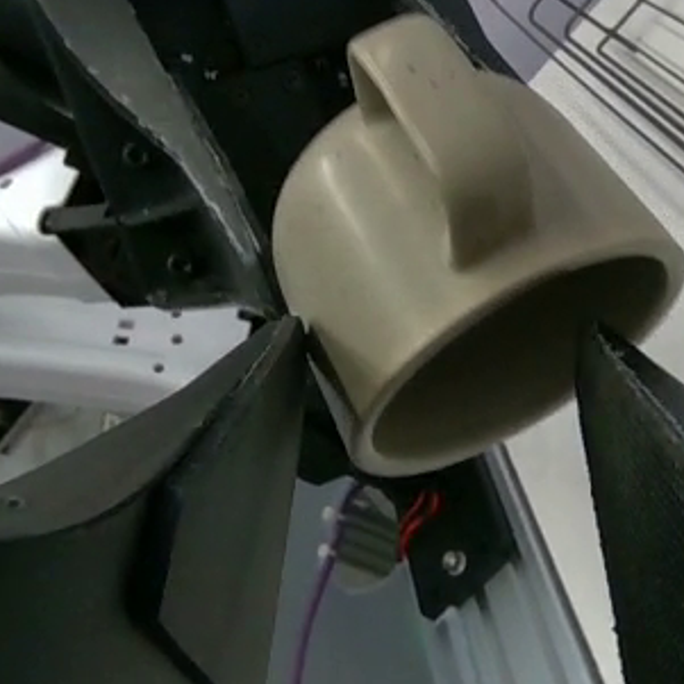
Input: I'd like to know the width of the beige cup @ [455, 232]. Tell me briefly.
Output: 5.8 cm
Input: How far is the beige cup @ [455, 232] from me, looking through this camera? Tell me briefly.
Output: About 13.5 cm.
